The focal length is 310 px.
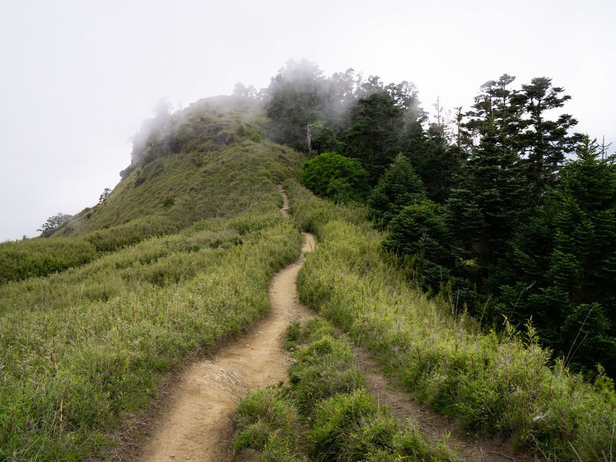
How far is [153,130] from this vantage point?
75.6m

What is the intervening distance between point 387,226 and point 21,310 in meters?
21.5

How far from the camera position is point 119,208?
150 feet

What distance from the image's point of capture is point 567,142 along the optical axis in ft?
80.0

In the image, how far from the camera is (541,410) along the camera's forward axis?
3.77m

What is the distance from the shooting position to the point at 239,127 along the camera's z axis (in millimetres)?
56529

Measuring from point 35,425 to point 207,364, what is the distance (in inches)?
139

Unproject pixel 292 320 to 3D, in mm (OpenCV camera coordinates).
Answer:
(-501, 2777, 9582)

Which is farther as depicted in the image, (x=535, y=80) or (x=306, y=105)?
(x=306, y=105)

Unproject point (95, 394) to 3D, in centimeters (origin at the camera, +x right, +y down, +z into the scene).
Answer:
(-294, 225, 414)

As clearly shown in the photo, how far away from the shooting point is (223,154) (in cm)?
4916

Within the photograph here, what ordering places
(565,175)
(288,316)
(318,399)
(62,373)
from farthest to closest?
(565,175)
(288,316)
(318,399)
(62,373)

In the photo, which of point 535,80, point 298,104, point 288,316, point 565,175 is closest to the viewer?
point 288,316

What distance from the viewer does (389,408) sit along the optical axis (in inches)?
186

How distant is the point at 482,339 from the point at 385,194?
22286 millimetres

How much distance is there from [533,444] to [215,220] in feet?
96.9

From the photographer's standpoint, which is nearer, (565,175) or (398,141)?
(565,175)

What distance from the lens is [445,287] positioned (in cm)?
1429

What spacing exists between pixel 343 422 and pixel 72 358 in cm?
431

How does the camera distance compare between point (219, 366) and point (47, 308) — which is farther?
point (47, 308)

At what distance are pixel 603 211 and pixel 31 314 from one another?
64.8 ft

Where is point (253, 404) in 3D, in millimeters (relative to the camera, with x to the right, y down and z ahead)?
(-875, 2743, 4863)

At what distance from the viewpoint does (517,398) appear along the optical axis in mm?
3930
